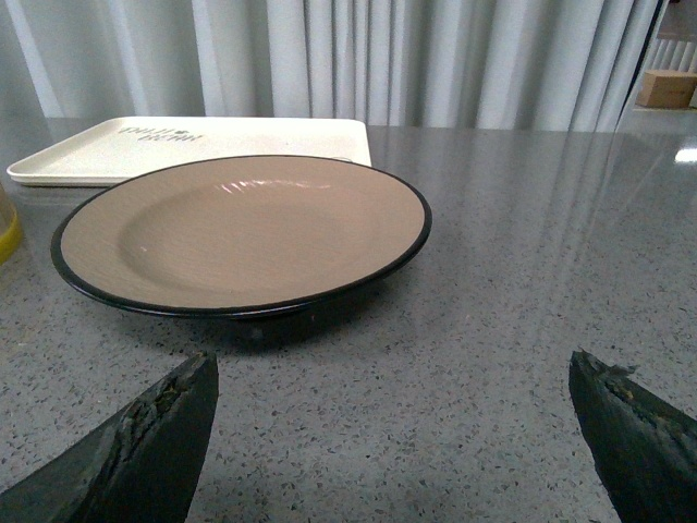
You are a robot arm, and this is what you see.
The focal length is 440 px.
In the approach direction, what's the distance between the fingertips and the brown plate @ (241, 229)? Roughly is fine. That'd be 8 inches.
Checking alignment with the brown plate @ (241, 229): does the arm go left or right? Left!
